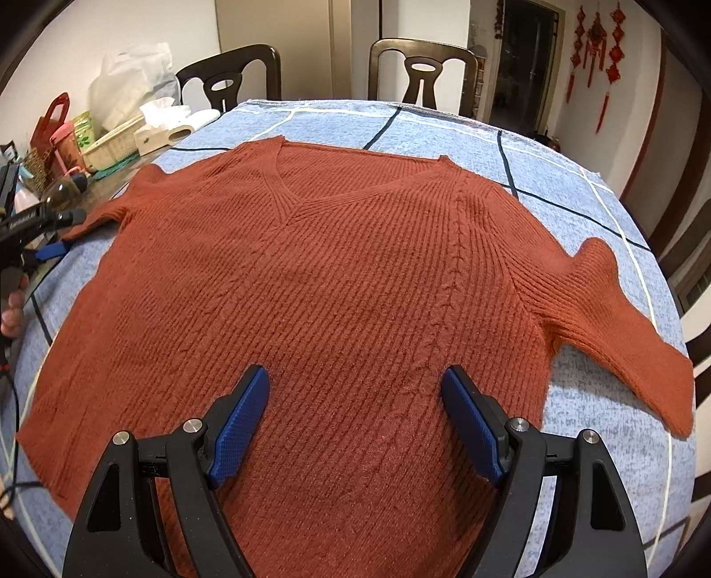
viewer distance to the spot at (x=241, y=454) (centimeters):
7.7
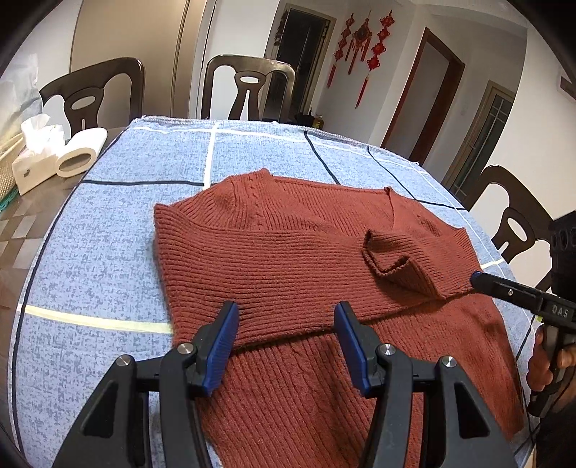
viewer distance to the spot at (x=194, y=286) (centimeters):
12.2
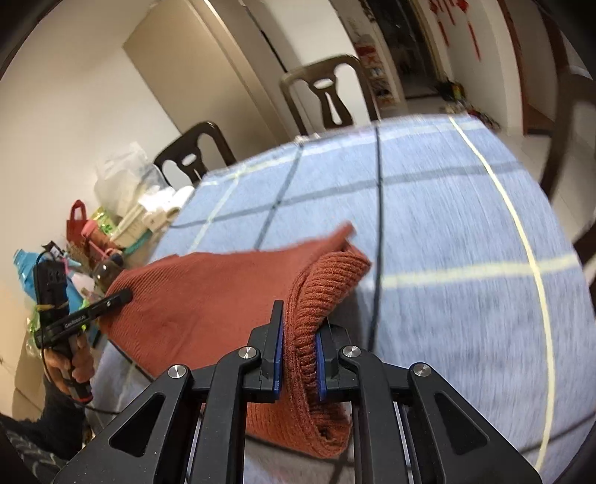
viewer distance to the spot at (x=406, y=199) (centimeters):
24.4
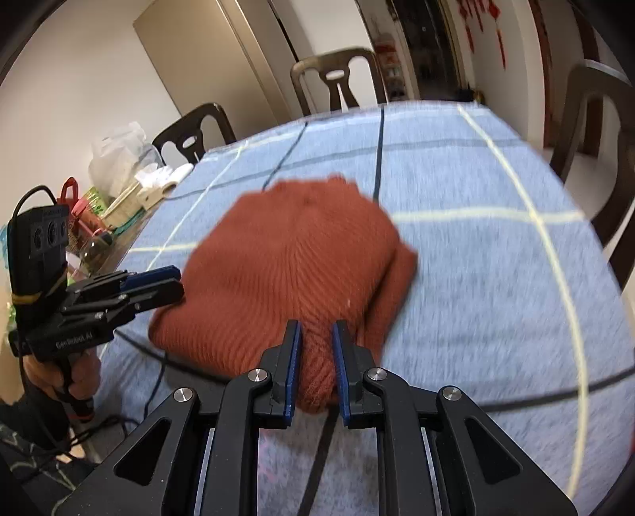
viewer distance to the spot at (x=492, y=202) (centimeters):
17.7
